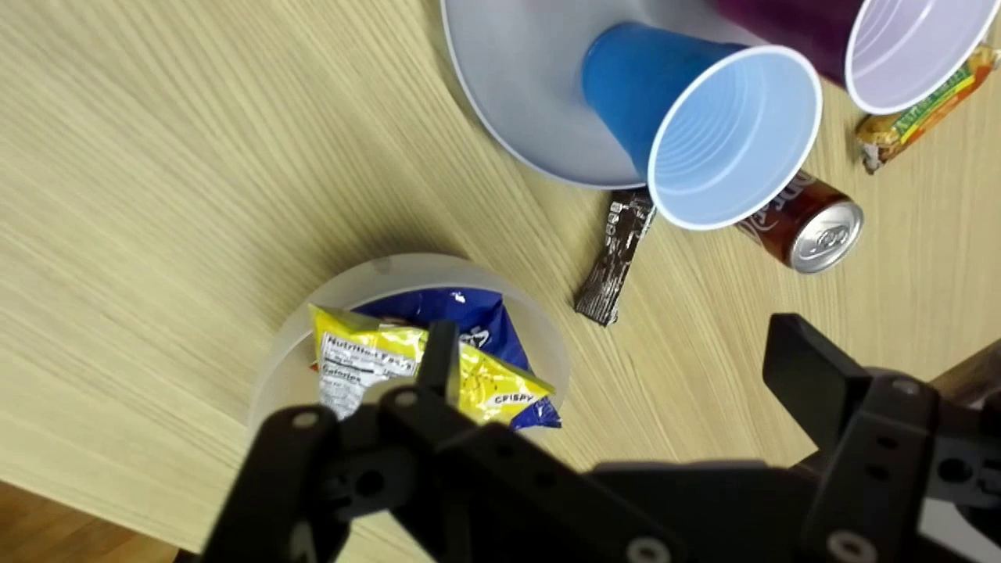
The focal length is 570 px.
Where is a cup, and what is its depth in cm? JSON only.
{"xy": [707, 106], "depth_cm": 33.2}
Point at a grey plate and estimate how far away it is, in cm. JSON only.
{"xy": [519, 40], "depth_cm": 32.9}
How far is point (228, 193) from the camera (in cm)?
32.8
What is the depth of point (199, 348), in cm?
38.0
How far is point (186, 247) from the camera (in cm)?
33.8
